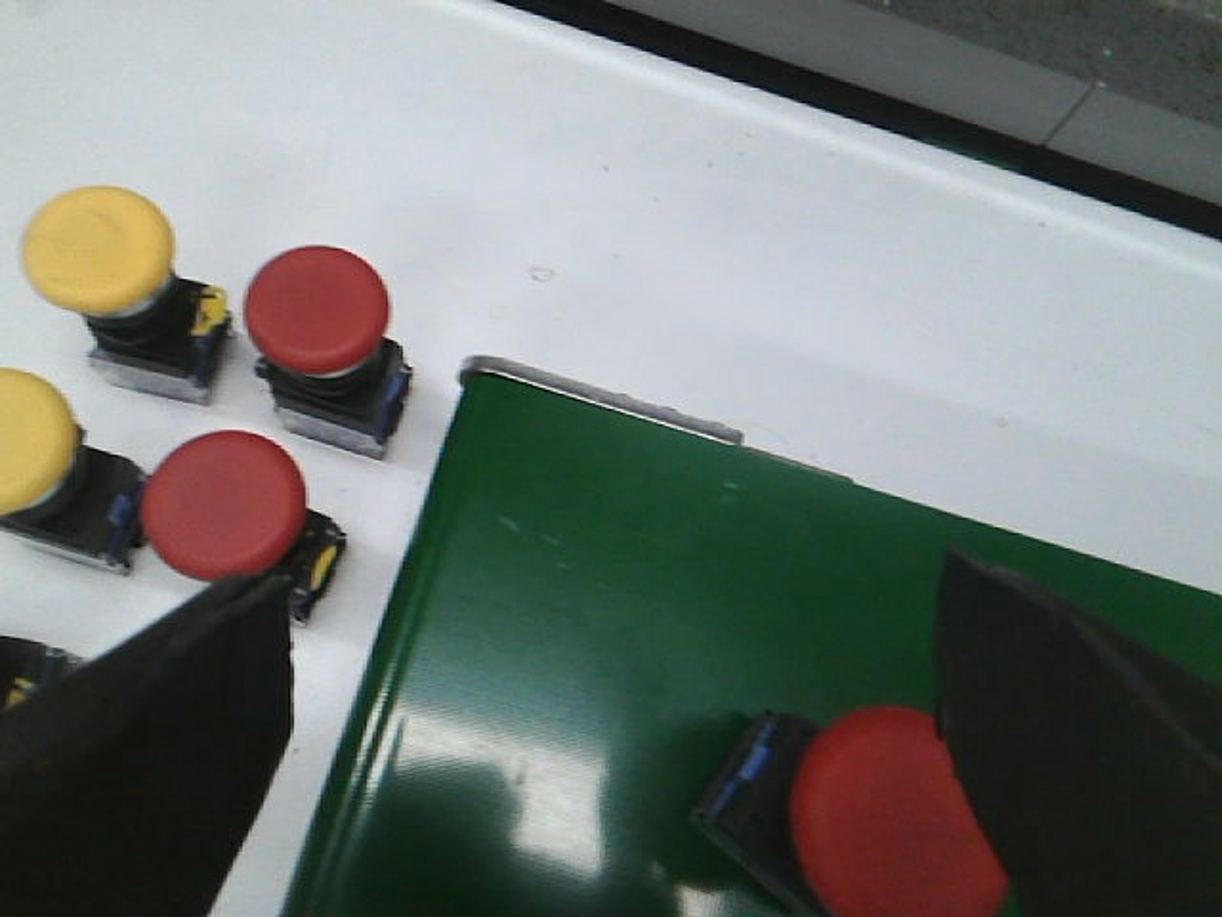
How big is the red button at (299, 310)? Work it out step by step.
Physical span ≈ 3.7 cm
Endpoints: (245, 310), (388, 310)
Apparent span = 388 - 245 = 143 px
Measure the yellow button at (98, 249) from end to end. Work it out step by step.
Physical span ≈ 3.6 cm
Endpoints: (98, 186), (98, 316)
Apparent span = 316 - 186 = 130 px
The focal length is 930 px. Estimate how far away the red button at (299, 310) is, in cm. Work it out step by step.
Distance = focal length × physical span / apparent span = 930 × 3.7 / 143 = 24.1 cm
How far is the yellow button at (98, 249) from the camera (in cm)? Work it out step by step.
Distance = focal length × physical span / apparent span = 930 × 3.6 / 130 = 25.8 cm
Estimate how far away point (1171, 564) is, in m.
0.340
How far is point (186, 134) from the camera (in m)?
0.348
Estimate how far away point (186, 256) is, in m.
0.330
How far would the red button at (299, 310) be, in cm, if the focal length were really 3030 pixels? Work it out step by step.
Distance = focal length × physical span / apparent span = 3030 × 3.7 / 143 = 78.4 cm
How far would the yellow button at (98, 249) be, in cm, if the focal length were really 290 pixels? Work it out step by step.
Distance = focal length × physical span / apparent span = 290 × 3.6 / 130 = 8.0 cm
